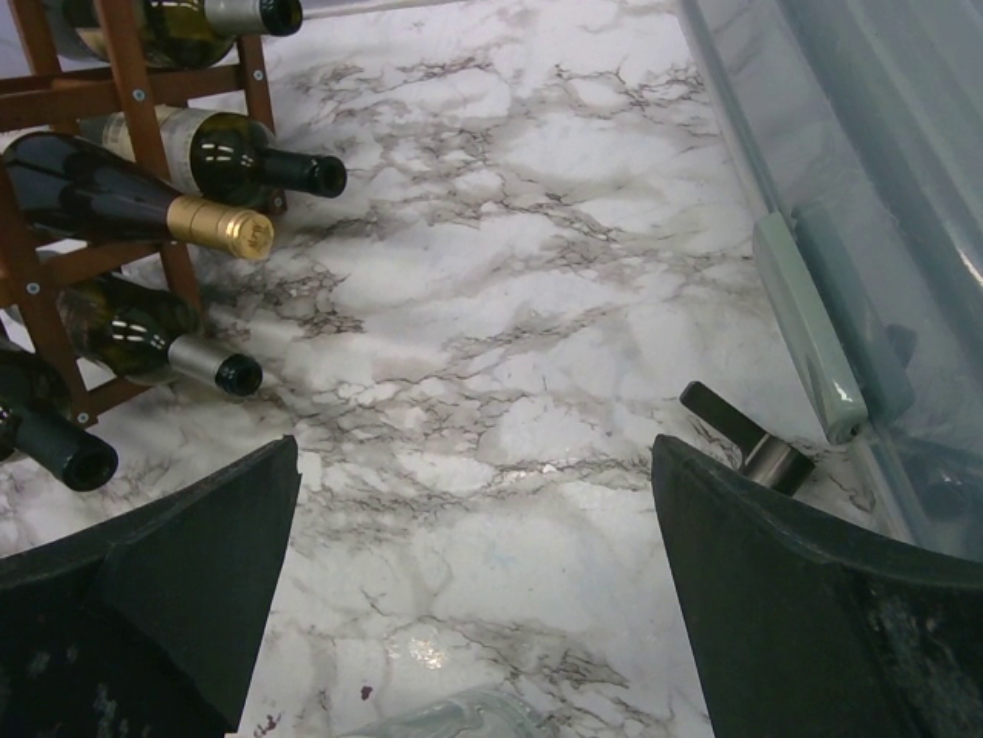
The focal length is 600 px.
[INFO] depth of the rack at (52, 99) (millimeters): 391
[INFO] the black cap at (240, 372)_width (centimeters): 2.8
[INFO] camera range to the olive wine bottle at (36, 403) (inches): 14.5
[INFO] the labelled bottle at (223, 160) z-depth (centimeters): 45.4
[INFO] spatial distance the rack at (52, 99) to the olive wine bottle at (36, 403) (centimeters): 20.0
